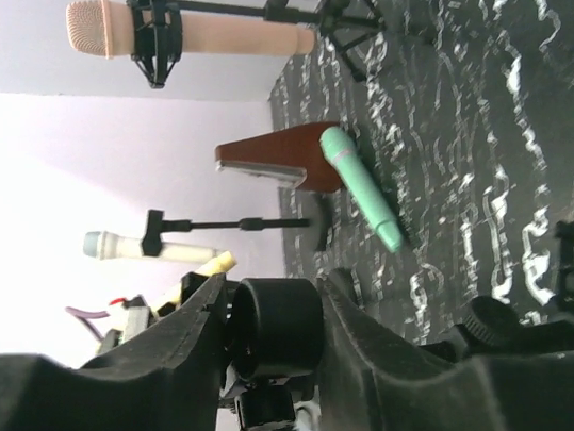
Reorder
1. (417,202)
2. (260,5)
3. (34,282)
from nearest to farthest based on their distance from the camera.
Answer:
1. (417,202)
2. (260,5)
3. (34,282)

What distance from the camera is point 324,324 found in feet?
0.399

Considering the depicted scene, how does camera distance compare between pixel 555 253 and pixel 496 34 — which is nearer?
pixel 555 253

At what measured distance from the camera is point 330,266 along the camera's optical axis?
0.744m

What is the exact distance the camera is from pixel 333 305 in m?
0.108

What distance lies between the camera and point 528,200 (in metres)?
0.344

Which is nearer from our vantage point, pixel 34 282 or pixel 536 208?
pixel 536 208

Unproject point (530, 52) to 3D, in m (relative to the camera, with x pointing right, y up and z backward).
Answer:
(0.196, 0.131, -0.340)

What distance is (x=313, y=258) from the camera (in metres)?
0.819

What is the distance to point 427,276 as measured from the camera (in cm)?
47.6

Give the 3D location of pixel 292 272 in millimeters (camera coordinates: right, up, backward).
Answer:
(12, -132, -959)

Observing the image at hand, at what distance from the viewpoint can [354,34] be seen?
1.864 feet

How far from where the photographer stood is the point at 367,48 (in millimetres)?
594

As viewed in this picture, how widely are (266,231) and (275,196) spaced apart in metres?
0.092

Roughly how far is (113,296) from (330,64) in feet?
2.235

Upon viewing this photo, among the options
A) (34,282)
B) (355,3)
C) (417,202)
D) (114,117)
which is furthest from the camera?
(114,117)

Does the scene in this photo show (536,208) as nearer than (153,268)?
Yes

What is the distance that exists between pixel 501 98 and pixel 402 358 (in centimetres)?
36.3

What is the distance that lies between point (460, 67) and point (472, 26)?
1.48 inches

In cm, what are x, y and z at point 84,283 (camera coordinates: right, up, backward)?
(-45.7, -15.4, -92.4)

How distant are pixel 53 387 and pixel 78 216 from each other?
1.020 meters

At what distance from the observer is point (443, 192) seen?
44.7cm

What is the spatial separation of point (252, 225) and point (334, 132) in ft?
0.736
